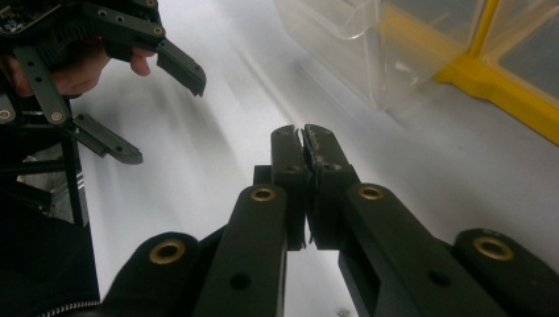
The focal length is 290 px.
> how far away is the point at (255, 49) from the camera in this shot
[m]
0.277
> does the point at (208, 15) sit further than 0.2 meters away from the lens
yes
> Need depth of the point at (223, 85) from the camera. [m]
0.268
